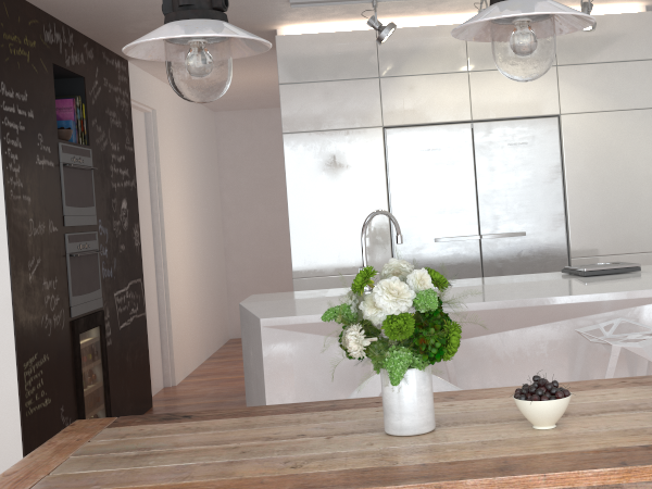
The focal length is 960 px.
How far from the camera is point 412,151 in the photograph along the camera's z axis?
6.05 m

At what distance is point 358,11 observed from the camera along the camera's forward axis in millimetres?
5777

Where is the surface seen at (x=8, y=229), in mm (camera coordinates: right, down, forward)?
(-1477, -72, 4662)

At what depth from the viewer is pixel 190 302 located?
28.8ft

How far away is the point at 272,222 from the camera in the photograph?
10.7 m

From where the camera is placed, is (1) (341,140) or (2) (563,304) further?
(1) (341,140)

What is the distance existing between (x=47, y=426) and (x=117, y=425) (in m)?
2.31

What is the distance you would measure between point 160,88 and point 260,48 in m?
5.73

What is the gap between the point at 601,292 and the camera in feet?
13.5

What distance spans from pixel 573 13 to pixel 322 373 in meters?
2.34

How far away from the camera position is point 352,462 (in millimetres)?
2216

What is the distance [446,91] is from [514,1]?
3.71 metres

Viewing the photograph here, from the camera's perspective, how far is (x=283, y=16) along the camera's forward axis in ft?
19.1

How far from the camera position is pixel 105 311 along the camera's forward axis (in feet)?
20.2

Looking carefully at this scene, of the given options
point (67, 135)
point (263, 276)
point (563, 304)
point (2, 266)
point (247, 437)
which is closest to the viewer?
point (247, 437)

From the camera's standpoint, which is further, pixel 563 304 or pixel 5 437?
pixel 5 437

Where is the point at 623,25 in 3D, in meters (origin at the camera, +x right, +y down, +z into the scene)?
(1.88, -1.39, 5.94)

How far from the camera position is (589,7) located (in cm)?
526

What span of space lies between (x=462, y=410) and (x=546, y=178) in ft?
11.9

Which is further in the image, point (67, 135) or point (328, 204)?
point (328, 204)

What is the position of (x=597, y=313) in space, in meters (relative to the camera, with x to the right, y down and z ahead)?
(1.19, 0.30, 4.16)

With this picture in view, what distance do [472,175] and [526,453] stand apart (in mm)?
4023

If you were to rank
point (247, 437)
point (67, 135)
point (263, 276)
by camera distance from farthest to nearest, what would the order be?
point (263, 276) > point (67, 135) > point (247, 437)
